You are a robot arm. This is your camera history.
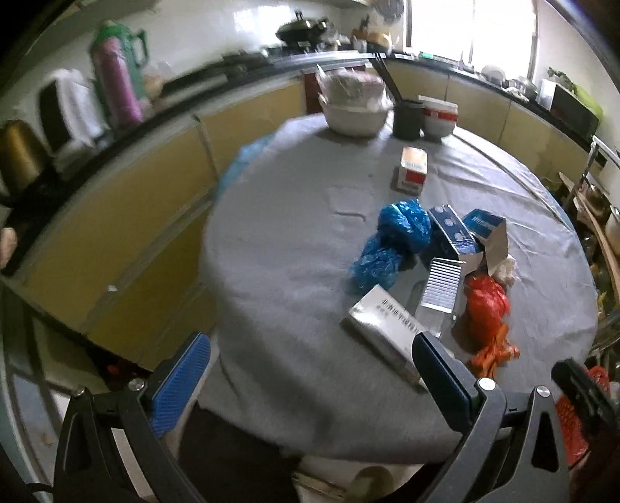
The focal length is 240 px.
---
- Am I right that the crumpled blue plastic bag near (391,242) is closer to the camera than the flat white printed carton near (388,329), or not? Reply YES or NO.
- NO
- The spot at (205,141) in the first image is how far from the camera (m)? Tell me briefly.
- Roughly 0.488 m from the viewpoint.
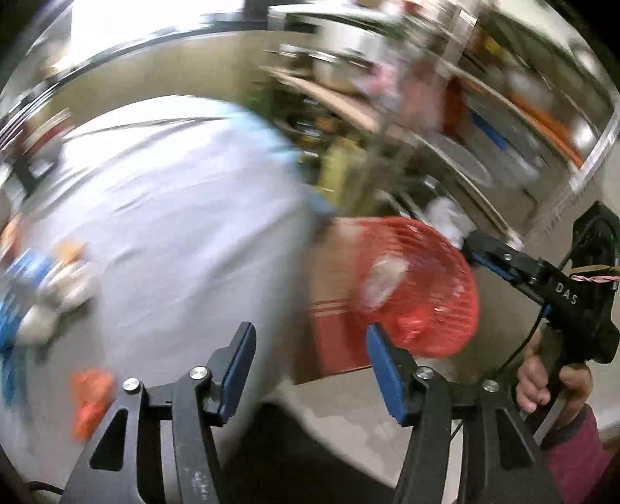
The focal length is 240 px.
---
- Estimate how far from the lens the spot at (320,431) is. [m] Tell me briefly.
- About 0.646 m.
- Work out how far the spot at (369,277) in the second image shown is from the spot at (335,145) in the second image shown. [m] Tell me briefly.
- Roughly 0.474 m in a straight line.
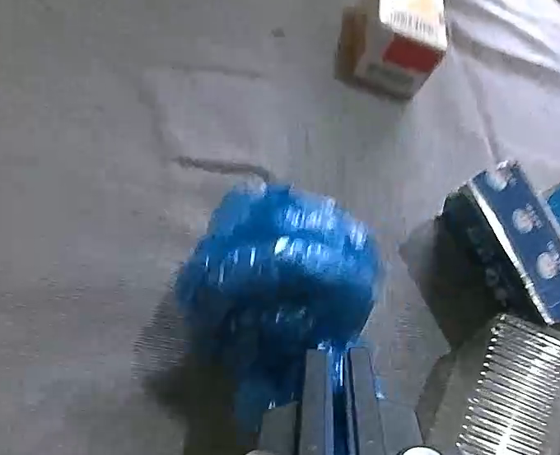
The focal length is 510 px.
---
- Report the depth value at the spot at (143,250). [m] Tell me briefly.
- 0.216 m or so.
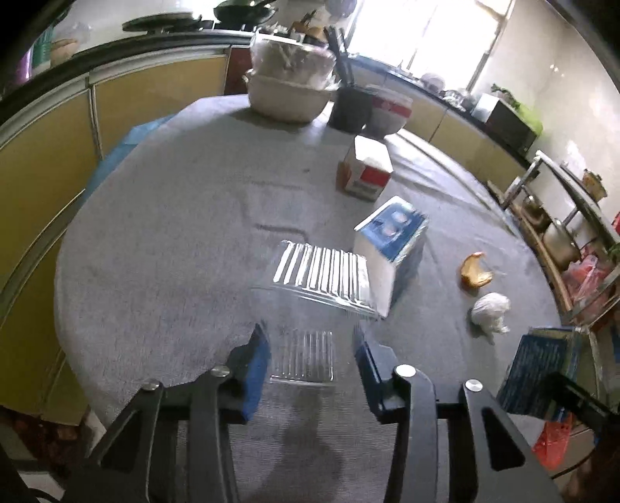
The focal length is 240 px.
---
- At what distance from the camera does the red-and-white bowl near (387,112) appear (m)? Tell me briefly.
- Depth: 0.409 m.
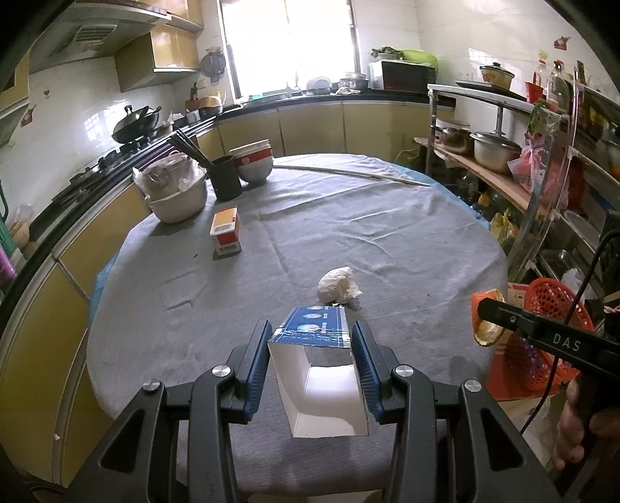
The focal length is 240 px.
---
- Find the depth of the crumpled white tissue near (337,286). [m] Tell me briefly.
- Estimated at 0.283 m.
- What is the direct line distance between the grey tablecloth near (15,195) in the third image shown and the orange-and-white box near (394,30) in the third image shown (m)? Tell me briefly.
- Around 0.224 m.
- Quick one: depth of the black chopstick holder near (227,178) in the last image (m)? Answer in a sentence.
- Its depth is about 0.546 m.
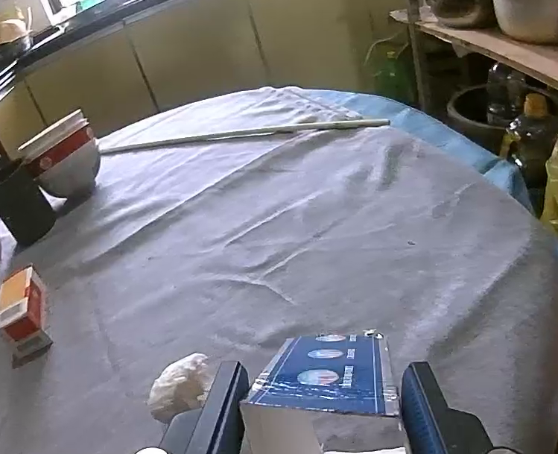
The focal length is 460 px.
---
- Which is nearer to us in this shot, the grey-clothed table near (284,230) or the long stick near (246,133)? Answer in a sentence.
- The grey-clothed table is closer to the camera.
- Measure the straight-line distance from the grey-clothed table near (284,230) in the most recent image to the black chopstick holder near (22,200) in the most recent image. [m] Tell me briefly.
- Approximately 0.387 m.
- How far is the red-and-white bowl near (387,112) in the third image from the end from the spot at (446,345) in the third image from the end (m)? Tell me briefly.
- Approximately 0.457 m.
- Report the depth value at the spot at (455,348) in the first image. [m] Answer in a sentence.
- Its depth is about 0.228 m.
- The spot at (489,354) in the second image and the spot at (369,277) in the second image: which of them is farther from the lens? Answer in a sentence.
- I'd go with the spot at (489,354) in the second image.
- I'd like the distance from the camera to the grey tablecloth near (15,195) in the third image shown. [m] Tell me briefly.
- Around 0.210 m.
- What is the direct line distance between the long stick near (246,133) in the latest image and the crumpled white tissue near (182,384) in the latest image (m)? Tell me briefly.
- Best guess: 0.423 m.
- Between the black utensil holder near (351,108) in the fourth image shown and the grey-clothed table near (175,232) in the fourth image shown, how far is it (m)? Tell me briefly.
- 0.408 m
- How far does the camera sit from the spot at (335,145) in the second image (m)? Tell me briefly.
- Approximately 0.683 m.
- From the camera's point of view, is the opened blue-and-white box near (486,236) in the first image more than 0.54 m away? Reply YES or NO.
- NO
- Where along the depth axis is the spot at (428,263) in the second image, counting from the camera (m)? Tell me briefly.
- Somewhere near 0.416 m.
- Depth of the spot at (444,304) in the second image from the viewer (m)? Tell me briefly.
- Close to 0.393 m.
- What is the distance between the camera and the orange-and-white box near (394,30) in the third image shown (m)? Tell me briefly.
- Maybe 0.278 m.
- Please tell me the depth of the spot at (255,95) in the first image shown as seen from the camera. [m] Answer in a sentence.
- I'd estimate 0.528 m.
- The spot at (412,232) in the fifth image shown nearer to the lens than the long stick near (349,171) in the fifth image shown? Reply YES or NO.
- YES
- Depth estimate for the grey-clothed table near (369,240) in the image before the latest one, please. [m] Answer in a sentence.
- It's about 0.387 m away.
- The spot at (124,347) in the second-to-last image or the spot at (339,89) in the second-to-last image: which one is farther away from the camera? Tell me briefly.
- Farther: the spot at (339,89) in the second-to-last image
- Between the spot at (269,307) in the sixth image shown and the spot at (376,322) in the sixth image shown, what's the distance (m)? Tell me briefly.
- Around 0.090 m, point to point.
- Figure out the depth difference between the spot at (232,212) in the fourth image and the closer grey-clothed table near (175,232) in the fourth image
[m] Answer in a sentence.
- Depth difference is 0.031 m.
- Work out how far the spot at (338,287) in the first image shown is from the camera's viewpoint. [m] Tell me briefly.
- Estimated at 0.287 m.
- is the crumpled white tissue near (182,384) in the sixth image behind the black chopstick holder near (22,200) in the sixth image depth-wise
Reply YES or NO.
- NO
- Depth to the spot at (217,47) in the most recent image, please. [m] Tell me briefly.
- About 1.536 m.
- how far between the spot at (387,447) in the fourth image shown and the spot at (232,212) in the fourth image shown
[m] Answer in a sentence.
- The distance is about 0.233 m.
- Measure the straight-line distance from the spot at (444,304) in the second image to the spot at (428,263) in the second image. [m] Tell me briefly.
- 0.085 m
